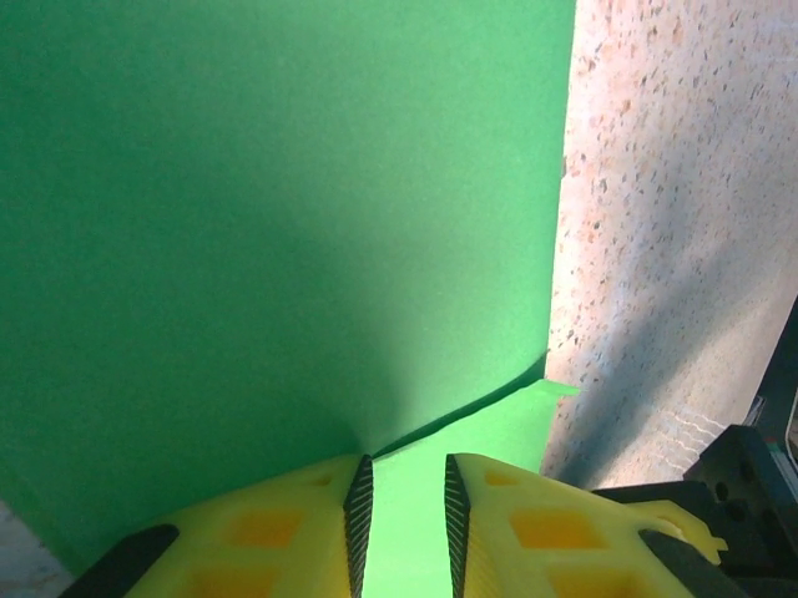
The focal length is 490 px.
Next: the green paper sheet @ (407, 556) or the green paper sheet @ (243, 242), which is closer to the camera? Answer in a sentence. That's the green paper sheet @ (243, 242).
